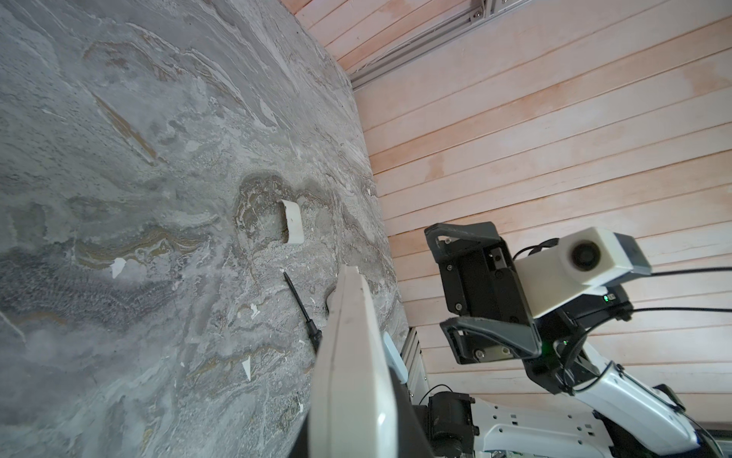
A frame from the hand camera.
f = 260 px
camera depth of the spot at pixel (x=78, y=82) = 17 centimetres
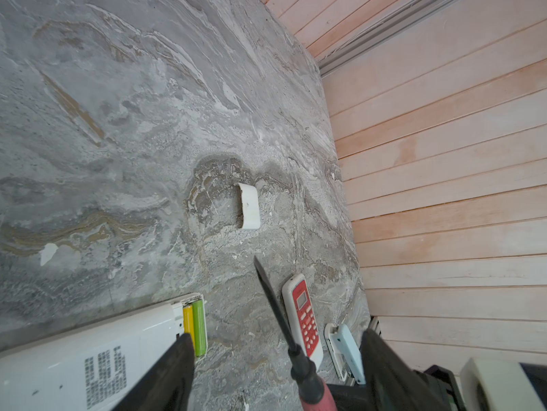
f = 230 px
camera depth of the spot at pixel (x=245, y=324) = 26 centimetres
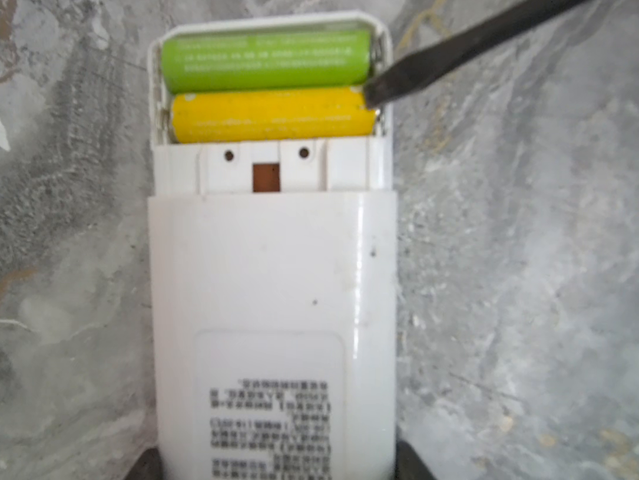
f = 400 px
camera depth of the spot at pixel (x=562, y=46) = 9 centimetres
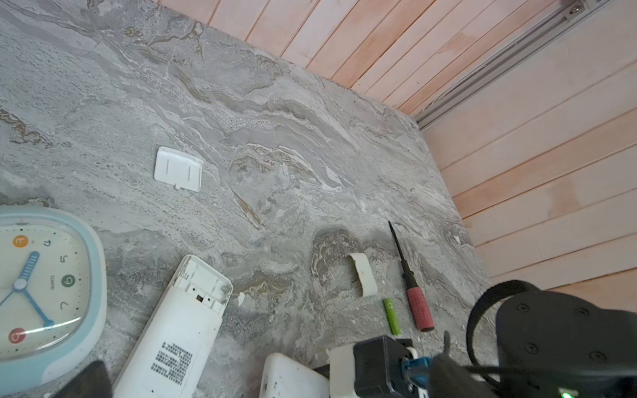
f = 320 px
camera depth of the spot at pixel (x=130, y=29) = 34 centimetres
